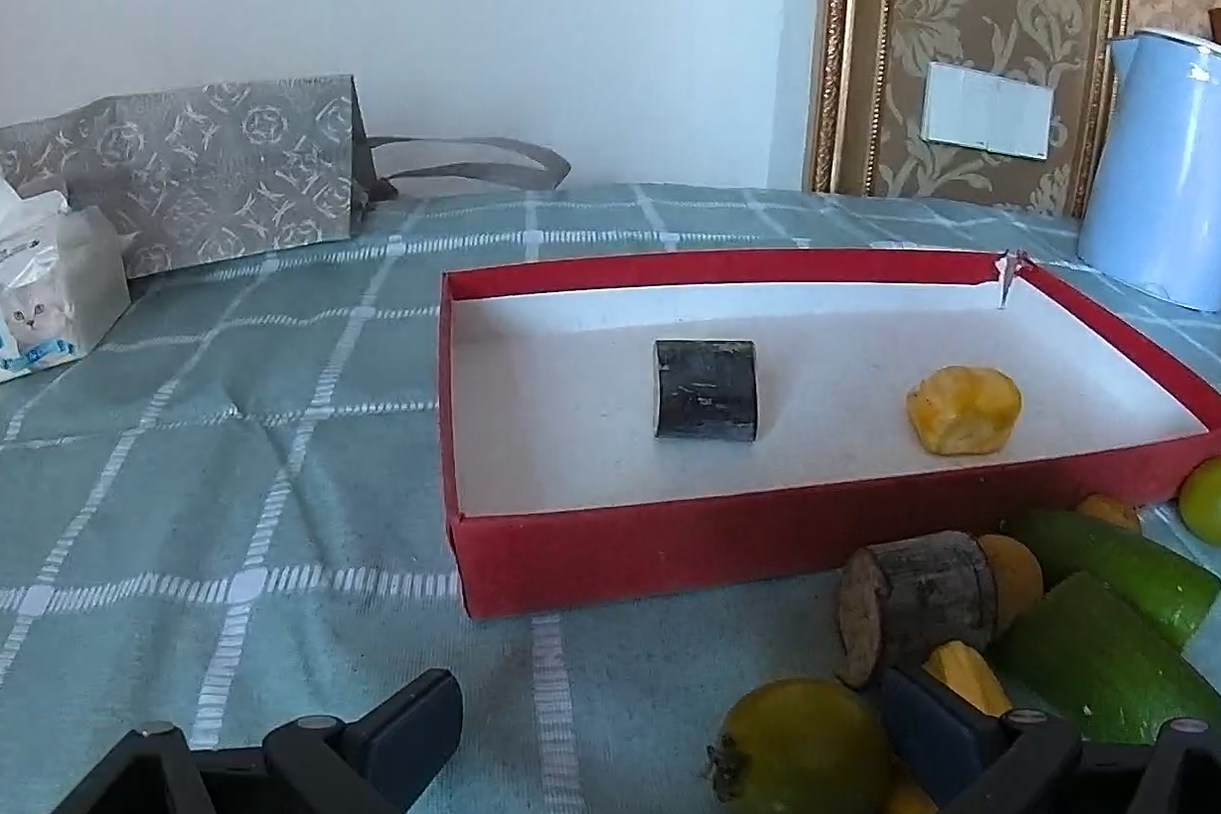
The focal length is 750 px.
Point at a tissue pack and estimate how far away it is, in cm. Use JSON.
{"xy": [53, 316], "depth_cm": 29.4}
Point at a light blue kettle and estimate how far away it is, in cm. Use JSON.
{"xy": [1167, 218], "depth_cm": 48.3}
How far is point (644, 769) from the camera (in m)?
0.159
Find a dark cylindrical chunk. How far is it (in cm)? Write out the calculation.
Pixel: (704, 379)
Edge pixels: (656, 390), (756, 390)
Apparent size = 756 - 656 = 100 px
True size: about 3.3 cm
Distance = focal length * true size / apparent size = 750 * 3.3 / 100 = 24.8 cm
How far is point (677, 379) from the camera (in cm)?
24.4
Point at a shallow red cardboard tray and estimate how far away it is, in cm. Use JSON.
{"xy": [522, 559], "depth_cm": 18.1}
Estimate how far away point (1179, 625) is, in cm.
16.6
